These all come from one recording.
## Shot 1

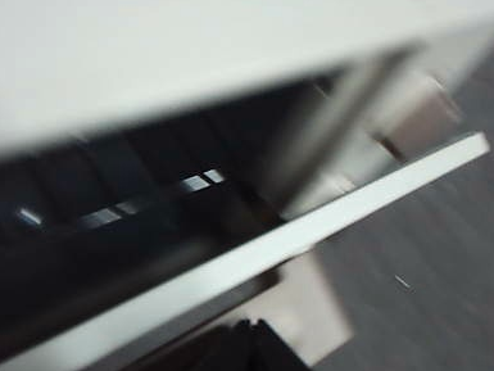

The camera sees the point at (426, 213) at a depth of 43.9 centimeters.
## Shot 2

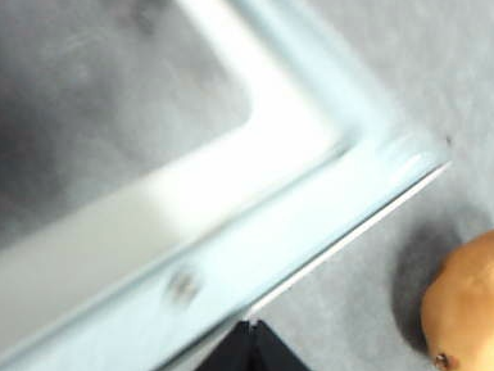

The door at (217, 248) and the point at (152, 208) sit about 3.3 centimeters from each other.
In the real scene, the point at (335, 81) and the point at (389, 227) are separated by 7.8 centimeters, point to point.
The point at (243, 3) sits 27.1 centimeters from the camera.
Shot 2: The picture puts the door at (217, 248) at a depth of 24.5 centimeters.
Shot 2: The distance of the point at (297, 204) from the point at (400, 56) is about 11.0 centimeters.
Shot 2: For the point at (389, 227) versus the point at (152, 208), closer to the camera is the point at (152, 208).
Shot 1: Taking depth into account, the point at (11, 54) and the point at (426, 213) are 36.9 centimeters apart.
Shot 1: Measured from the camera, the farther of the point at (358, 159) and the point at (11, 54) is the point at (358, 159).
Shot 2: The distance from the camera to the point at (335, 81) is 29.2 centimeters.
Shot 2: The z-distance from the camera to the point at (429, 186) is 31.4 centimeters.
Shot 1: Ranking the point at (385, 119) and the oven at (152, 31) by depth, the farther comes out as the point at (385, 119).
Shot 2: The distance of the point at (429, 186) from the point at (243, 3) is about 13.7 centimeters.
